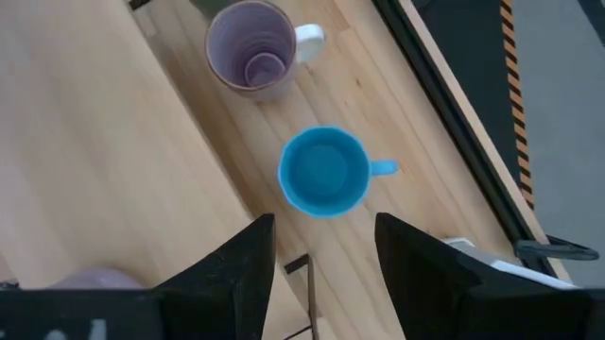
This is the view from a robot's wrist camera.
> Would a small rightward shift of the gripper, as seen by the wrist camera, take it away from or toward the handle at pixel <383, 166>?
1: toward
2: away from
1
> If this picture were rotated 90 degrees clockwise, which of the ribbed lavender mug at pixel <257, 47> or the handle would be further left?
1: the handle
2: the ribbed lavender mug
1
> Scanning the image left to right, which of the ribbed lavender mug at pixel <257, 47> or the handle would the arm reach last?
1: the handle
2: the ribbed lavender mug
1
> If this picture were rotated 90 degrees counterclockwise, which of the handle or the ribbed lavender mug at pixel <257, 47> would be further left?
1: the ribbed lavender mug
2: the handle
1
